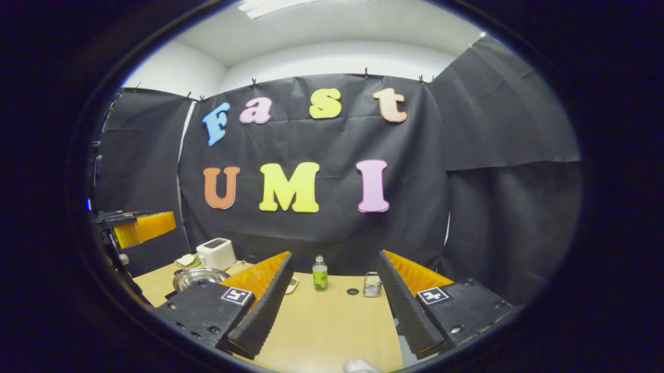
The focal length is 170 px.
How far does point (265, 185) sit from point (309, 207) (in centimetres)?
30.3

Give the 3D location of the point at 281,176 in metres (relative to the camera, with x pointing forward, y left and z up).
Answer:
(0.922, 0.300, 0.094)

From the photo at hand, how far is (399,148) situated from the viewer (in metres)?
0.827

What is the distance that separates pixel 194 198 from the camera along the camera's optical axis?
86.9 centimetres

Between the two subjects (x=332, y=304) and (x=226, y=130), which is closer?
(x=332, y=304)

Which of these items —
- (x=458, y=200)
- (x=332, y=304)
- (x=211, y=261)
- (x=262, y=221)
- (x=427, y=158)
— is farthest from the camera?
(x=262, y=221)

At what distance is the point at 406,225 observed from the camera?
84.9 cm

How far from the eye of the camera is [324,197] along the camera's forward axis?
0.894m

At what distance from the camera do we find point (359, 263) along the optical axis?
2.880 feet

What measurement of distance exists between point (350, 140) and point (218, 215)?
969 millimetres

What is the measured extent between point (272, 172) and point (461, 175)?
1056 millimetres

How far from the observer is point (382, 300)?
527 millimetres

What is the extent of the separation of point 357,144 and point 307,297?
885 mm

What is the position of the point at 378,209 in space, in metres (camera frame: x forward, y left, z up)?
(0.861, -0.242, -0.114)

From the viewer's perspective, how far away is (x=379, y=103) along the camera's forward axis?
2.783ft

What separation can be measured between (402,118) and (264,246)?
1199 mm

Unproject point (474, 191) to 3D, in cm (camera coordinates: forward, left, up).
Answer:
(58.6, -67.6, -0.4)

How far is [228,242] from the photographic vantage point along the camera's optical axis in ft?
2.489

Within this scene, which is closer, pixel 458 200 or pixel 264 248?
pixel 458 200

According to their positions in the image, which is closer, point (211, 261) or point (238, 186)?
point (211, 261)

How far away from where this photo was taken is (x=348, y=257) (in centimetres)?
88.3

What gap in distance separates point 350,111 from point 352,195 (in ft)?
1.827

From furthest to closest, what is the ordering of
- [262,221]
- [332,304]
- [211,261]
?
[262,221] > [211,261] > [332,304]
